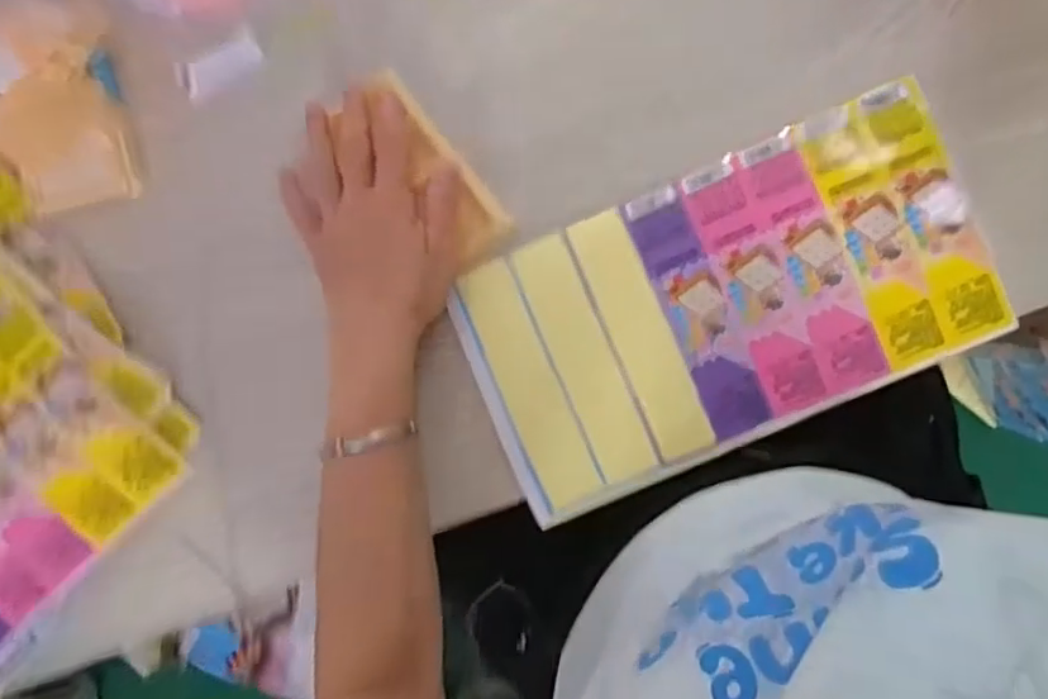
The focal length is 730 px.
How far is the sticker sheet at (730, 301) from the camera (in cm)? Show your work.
Edges: (486, 405), (967, 200)
Physical size ≈ 33.4 cm
Size in pixels = sqrt((967 - 486)^2 + (405 - 200)^2) = 523 px
Depth = focal length * physical size / size in pixels = 730 * 33.4 / 523 = 46.6 cm
